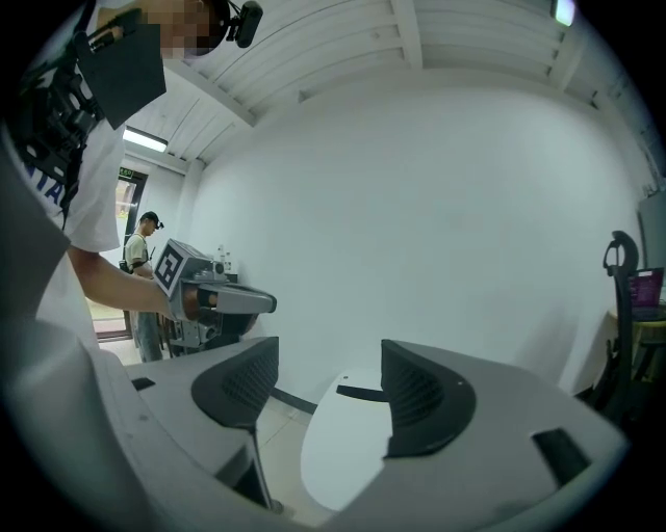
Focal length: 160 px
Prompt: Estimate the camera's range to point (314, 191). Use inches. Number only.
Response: 39.0

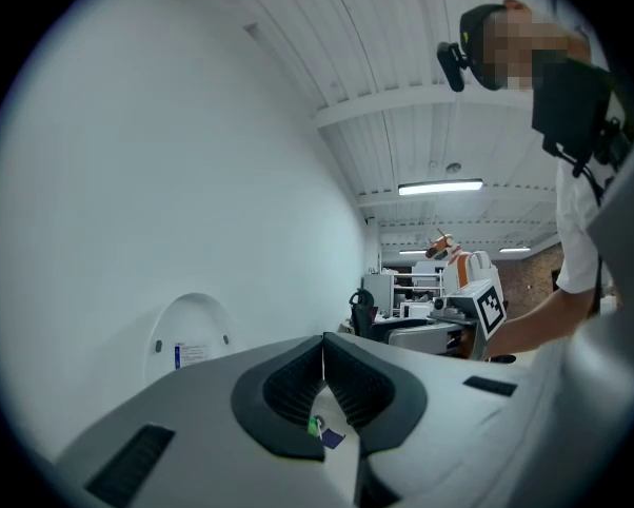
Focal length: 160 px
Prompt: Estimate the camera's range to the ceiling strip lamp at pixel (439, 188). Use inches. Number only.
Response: 64.5

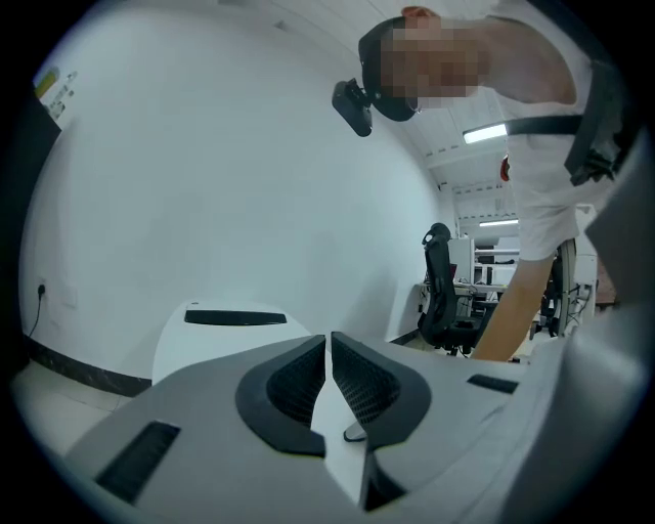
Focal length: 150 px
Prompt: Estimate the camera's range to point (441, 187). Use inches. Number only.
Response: 106.7

